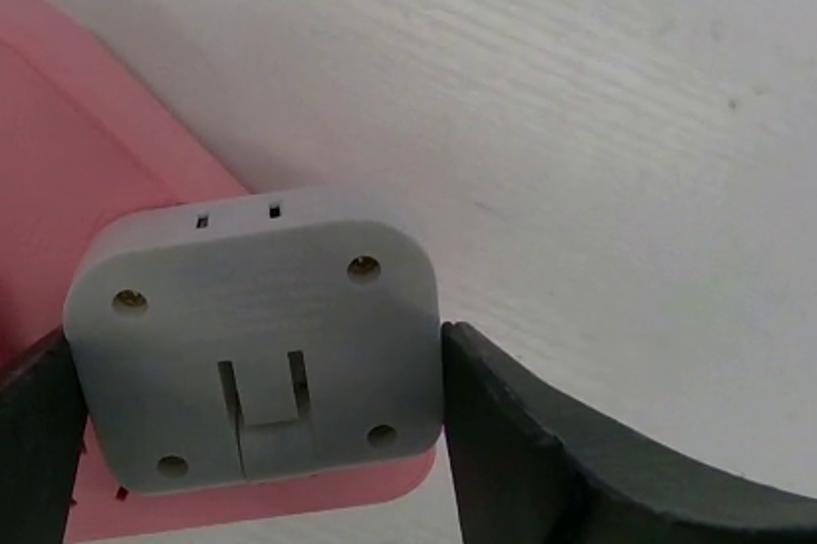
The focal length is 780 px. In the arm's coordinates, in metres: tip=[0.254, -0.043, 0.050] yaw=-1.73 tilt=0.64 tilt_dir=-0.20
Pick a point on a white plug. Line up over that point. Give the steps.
White plug: pixel (252, 336)
Spot straight below the gripper: (269, 336)
Gap right in the picture ≈ -0.003 m
Gap up in the picture ≈ 0.006 m
Picture right, in the arm's axes = (cos(yaw), sin(yaw)) = (cos(-1.73), sin(-1.73)) = (-0.159, -0.987)
Picture up, in the arm's axes = (-sin(yaw), cos(yaw)) = (0.987, -0.159)
Move = gap right · picture right + gap up · picture up = -0.003 · (-0.159, -0.987) + 0.006 · (0.987, -0.159) = (0.006, 0.002) m
Target = tip + move = (0.254, -0.043) + (0.006, 0.002) = (0.260, -0.041) m
Length of the move = √(0.006² + 0.002²) = 0.006 m
Lined up already (within 0.02 m)? 0.006 < 0.02, so yes
